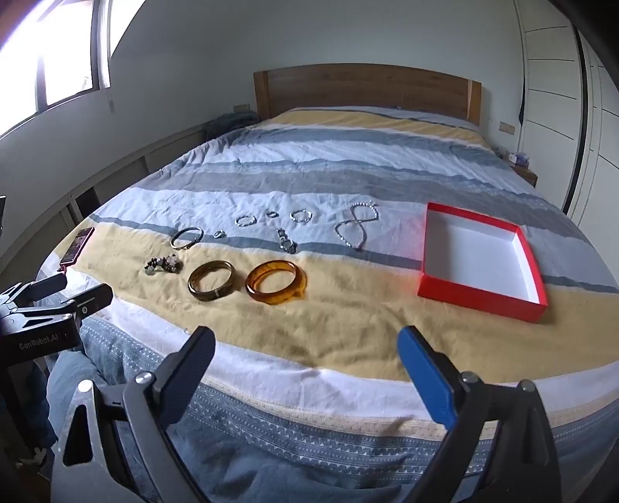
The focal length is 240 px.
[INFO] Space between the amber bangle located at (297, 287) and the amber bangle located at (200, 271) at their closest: 1.8 centimetres
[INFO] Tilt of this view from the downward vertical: 52°
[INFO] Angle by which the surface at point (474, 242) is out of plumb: 86°
